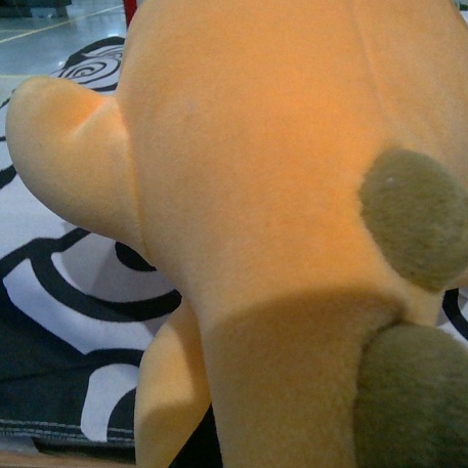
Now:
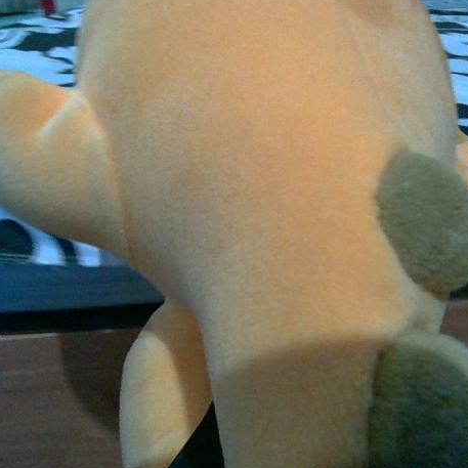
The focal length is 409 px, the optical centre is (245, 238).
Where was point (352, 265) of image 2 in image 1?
moved
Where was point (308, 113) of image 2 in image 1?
moved
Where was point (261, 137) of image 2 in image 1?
moved
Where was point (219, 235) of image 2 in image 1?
moved
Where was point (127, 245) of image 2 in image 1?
on the gripper
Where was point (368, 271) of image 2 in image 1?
moved
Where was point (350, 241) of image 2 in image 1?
moved
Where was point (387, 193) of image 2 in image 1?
moved
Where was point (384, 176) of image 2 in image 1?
moved
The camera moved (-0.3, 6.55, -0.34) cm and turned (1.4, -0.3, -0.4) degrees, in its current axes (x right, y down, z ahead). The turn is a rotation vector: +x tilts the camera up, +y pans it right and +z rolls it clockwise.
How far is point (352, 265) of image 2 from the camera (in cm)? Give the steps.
Same point in image 1: it moved, so can't triangulate
Depth ≈ 6.0 cm
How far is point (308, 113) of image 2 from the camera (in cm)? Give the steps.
Same point in image 1: it moved, so can't triangulate
Depth ≈ 7.0 cm
